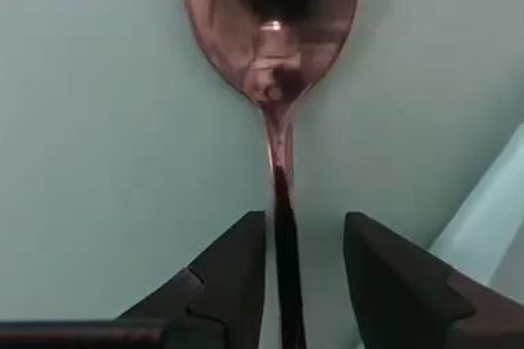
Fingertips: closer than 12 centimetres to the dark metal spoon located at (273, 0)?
Yes
